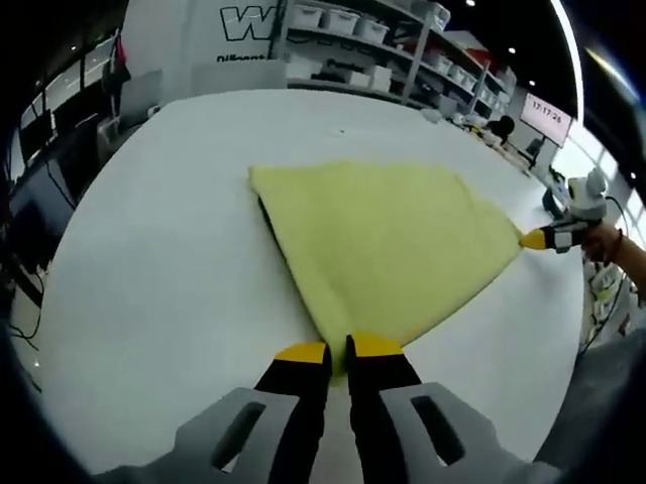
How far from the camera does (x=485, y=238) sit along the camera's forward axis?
220mm

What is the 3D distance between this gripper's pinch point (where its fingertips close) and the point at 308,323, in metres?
0.013

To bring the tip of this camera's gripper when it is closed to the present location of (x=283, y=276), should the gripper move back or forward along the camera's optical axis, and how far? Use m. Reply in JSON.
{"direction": "forward", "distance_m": 0.029}

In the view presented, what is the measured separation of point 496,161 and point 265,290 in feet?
3.275

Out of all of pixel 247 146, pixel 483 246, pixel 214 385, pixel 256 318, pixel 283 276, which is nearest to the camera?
pixel 214 385

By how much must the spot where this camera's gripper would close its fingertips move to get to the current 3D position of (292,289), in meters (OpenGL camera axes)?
(-0.022, 0.017, -0.022)

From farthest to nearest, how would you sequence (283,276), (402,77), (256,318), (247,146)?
(402,77)
(247,146)
(283,276)
(256,318)

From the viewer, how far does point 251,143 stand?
29.6 centimetres

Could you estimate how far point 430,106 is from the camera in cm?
219.4

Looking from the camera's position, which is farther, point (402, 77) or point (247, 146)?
point (402, 77)

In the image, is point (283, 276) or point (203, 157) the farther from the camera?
point (203, 157)

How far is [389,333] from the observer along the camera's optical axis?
0.422ft

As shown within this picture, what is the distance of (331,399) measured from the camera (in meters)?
0.100

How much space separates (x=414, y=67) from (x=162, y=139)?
8.537ft

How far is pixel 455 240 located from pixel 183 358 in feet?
0.866

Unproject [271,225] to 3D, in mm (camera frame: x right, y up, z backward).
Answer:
(-49, 14, -180)

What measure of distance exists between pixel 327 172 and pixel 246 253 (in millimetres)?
137

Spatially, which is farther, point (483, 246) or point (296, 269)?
point (483, 246)

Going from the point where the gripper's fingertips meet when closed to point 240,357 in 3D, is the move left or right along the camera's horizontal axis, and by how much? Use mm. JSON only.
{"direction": "left", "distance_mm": 50}

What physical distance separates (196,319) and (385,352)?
0.388 feet

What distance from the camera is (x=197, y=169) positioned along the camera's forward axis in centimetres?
22.9

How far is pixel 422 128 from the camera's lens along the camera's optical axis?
0.616m

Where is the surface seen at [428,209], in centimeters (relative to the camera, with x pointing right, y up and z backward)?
(11.8, 3.9, -23.1)

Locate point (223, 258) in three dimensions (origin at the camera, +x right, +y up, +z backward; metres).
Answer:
(-0.081, -0.013, -0.154)

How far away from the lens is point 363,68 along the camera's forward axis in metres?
2.080

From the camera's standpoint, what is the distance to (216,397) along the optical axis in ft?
0.287

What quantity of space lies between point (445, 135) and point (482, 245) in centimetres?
65.8
